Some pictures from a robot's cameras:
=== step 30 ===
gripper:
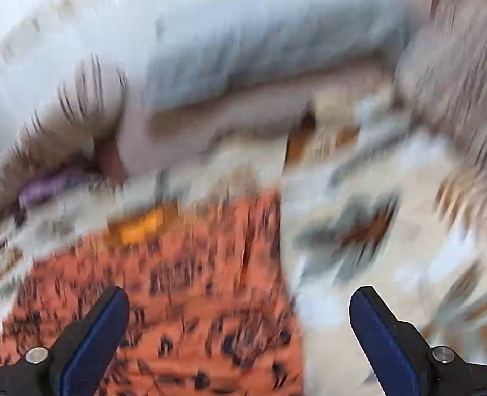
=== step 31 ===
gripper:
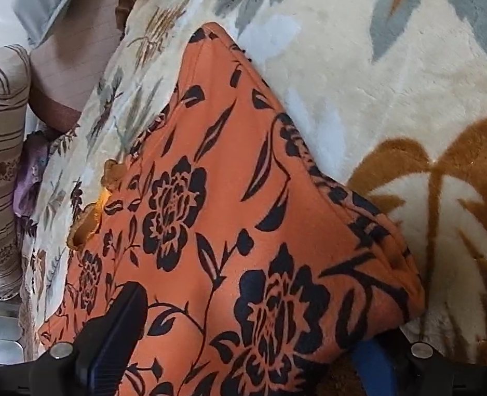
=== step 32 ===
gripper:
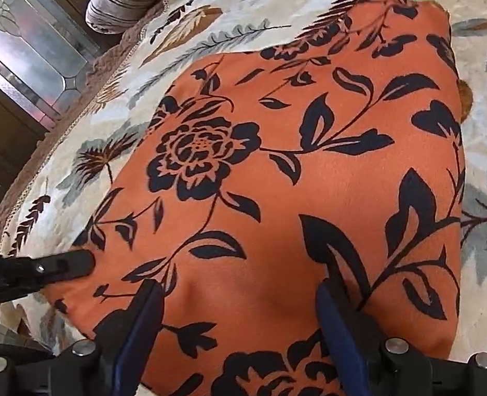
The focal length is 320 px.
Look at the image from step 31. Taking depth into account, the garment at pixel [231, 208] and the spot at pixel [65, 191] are 55.8 centimeters apart.
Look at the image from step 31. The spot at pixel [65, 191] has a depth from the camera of 57.8 centimeters.
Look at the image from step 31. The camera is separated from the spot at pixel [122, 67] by 47.8 centimeters.
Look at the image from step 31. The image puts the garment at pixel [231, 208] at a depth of 14.9 centimeters.
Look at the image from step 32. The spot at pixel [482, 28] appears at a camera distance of 19.8 centimeters.
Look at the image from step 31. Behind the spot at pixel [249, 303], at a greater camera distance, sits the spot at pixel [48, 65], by 42.0 centimeters.
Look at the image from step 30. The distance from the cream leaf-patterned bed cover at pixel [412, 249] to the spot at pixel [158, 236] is 35.7 centimeters.
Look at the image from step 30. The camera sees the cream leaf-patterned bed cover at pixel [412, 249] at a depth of 30.9 centimeters.
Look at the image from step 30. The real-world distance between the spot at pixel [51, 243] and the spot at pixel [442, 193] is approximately 73.3 centimeters.
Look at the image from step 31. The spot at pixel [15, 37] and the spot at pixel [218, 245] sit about 95.8 centimeters from each other.
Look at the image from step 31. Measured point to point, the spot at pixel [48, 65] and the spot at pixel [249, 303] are 68.1 centimeters apart.
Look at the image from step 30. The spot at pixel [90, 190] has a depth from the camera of 72.4 centimeters.
